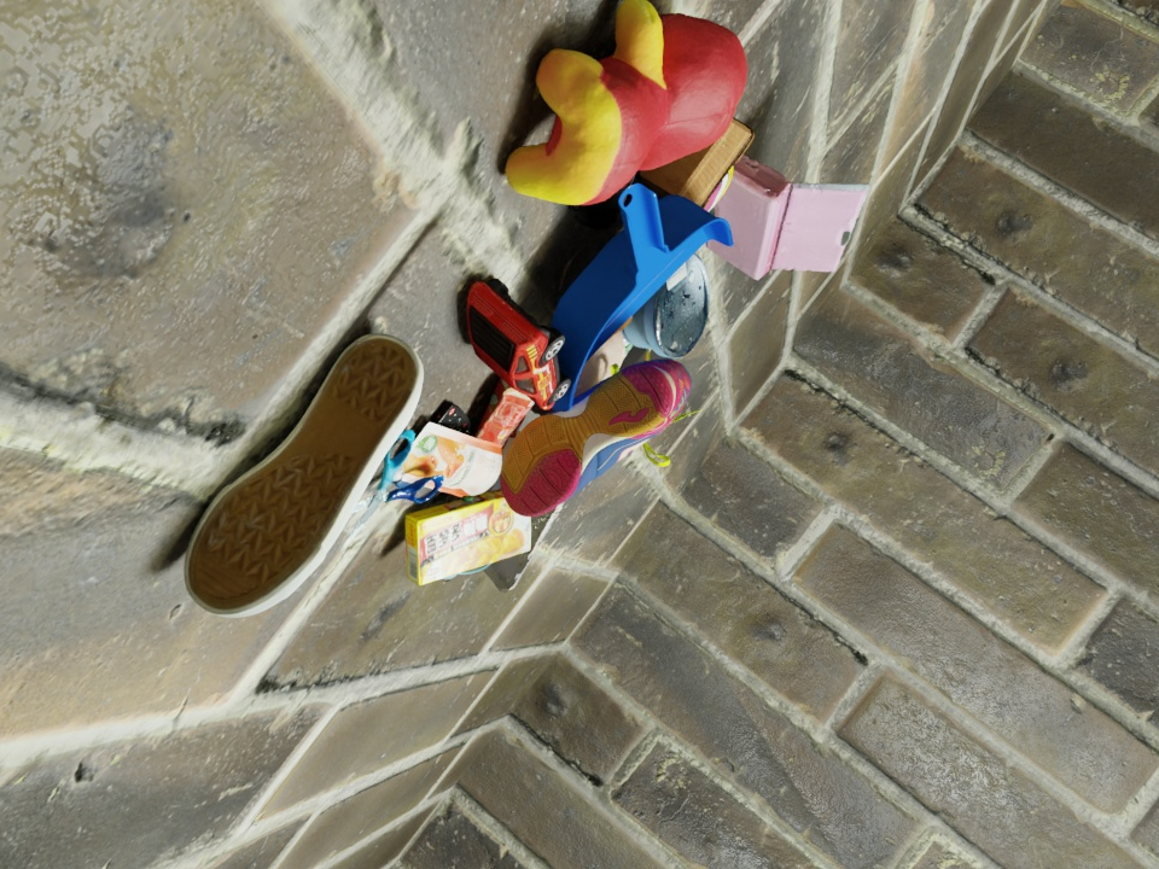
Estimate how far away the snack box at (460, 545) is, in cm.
119.9
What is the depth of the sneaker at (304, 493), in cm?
80.6
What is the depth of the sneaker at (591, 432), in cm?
114.7
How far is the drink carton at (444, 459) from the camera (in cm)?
106.0
